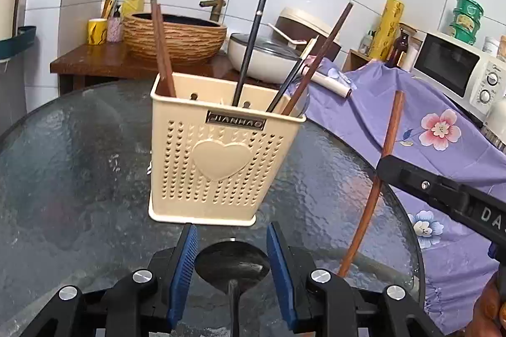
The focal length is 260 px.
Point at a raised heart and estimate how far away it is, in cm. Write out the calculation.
Position in the image: (223, 162)
Endpoints: (192, 156), (247, 164)
Span in the image = √((247 − 192)² + (164 − 156)²) = 56 px
Actual span ≈ 5.5 cm
Distance from the camera = focal length × actual span ÷ span in the image = 260 × 5.5 ÷ 56 = 25.5 cm
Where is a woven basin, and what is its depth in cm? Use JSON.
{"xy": [175, 37], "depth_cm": 69.9}
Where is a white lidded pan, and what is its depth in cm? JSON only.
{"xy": [267, 58], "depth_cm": 75.7}
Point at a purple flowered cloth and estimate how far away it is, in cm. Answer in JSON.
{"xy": [441, 141], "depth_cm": 62.2}
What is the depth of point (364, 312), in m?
0.06
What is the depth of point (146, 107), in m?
0.51
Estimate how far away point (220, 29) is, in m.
0.78
